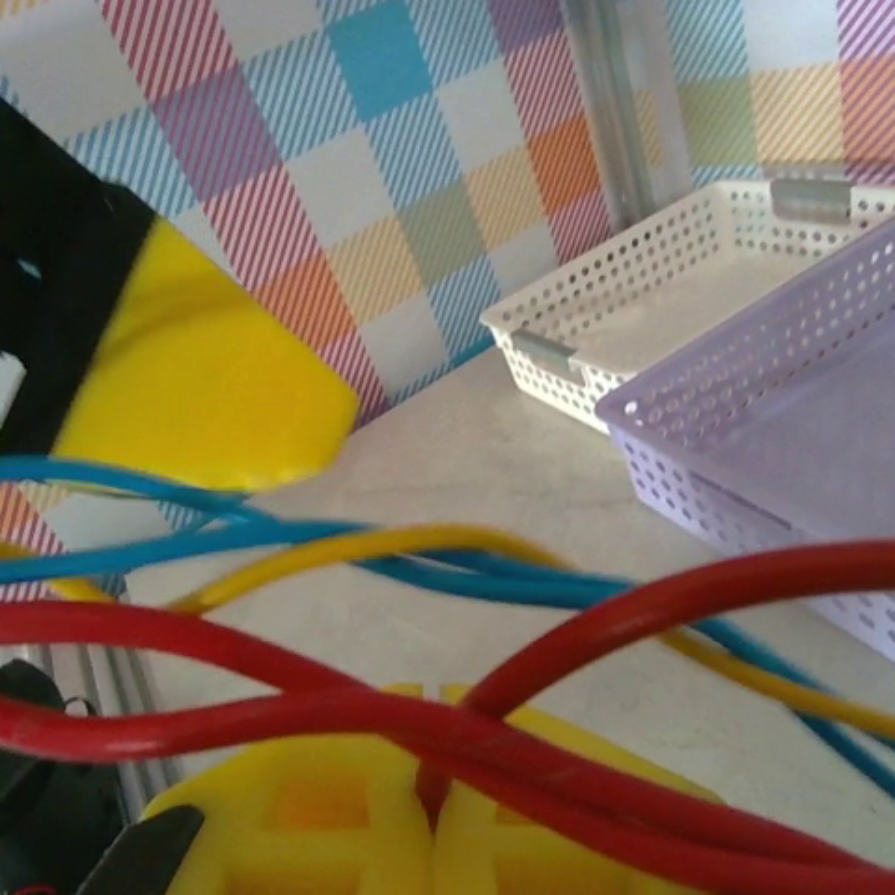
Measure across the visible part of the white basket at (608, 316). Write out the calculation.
Real span ≈ 31.7 cm
Edges: (519, 385), (868, 186)
Span in pixels = √((868 − 519)² + (385 − 186)²) = 402 px
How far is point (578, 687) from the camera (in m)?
0.398
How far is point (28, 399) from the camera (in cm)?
14.5
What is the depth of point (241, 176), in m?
0.654
